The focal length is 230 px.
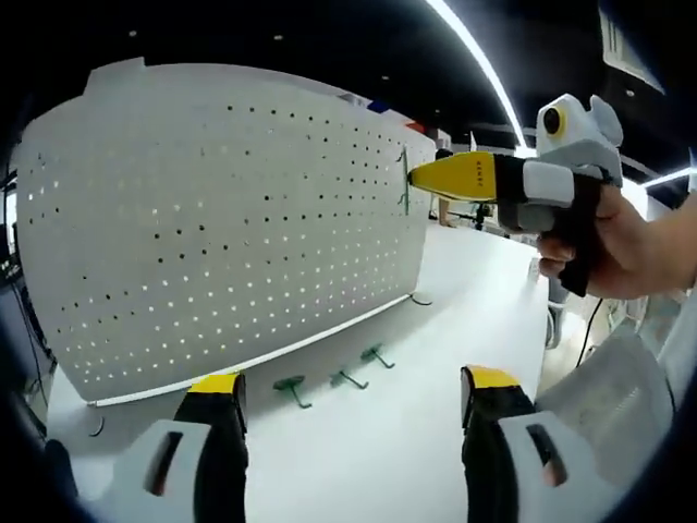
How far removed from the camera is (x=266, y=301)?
0.286 m

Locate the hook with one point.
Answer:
(406, 181)

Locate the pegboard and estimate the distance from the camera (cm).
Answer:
(218,230), 21.6 cm

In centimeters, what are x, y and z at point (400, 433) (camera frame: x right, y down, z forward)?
(5.6, 19.3, 21.3)

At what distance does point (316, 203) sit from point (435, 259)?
675 mm

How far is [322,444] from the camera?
195 millimetres

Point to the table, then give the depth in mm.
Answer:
[436, 317], 463 mm

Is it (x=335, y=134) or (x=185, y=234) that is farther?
(x=335, y=134)

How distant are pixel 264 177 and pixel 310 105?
0.111 m

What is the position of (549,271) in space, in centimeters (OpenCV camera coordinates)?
(16.9, 0.5, 14.3)

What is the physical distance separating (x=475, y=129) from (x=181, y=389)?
229.03 inches

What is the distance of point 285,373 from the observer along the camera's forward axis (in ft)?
0.959

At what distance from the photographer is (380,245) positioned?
1.348 feet

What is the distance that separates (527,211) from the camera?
0.106 m

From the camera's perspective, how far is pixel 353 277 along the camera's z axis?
387 mm

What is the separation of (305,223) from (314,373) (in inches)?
8.14

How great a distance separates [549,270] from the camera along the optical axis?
142mm

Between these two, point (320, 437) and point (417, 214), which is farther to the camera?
point (417, 214)

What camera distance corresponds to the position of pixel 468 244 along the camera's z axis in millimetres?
1178

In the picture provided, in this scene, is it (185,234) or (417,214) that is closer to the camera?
(185,234)
